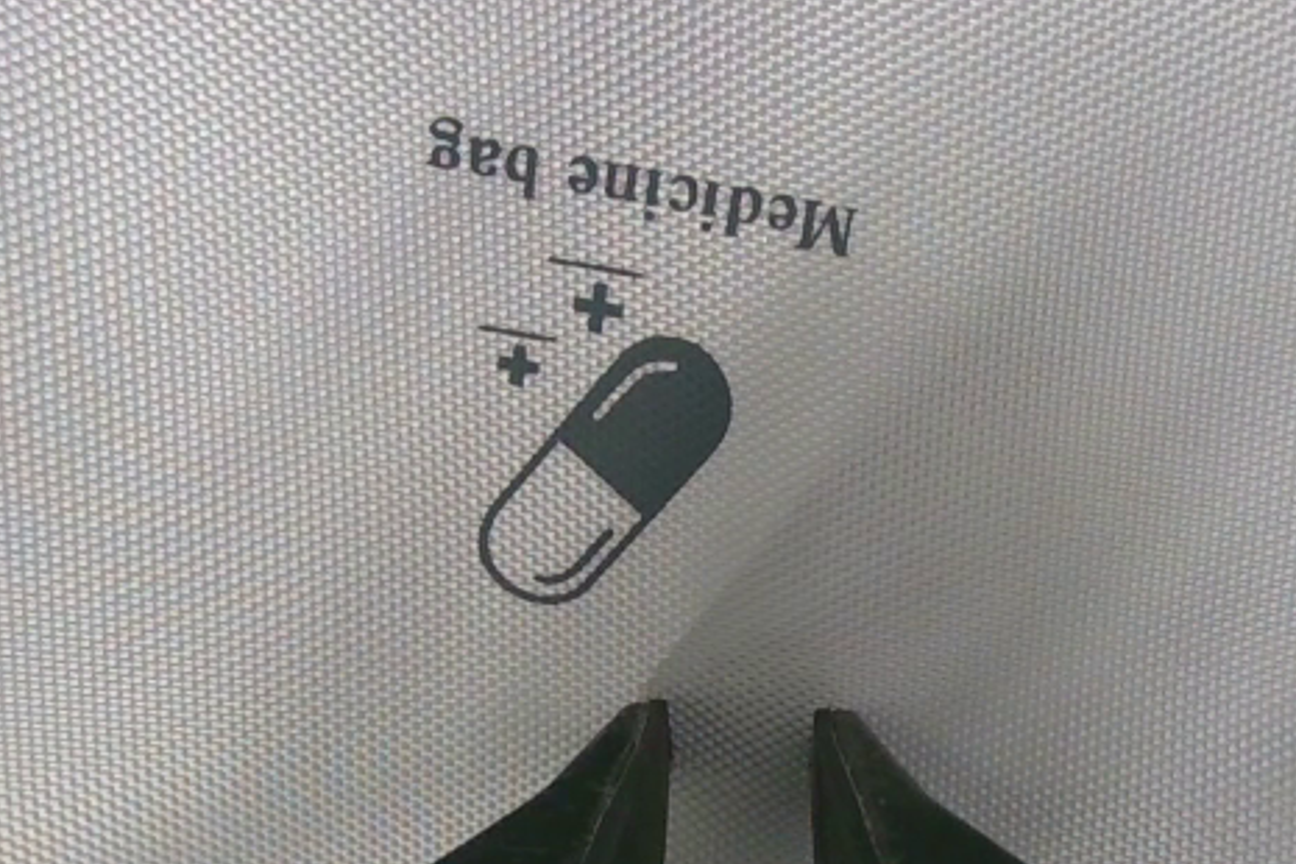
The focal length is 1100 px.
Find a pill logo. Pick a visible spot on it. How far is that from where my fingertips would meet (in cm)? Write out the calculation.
Where the fingertips would meet: at (738, 732), depth ~ 14.9 cm
Pill logo: at (642, 433), depth ~ 13.7 cm
Forward = object depth - fingertip depth = 13.7 - 14.9 = -1.2 cm
Right of the fingertips ~ -1.2 cm
Down from the fingertips ~ -3.9 cm
Straight-line distance = sqrt(forward**2 + right**2 + down**2) = sqrt((-1.2)**2 + (-1.2)**2 + (-3.9)**2) = 4.3 cm
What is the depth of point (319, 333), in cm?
13.1
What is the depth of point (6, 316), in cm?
12.9
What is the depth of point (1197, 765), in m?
0.15
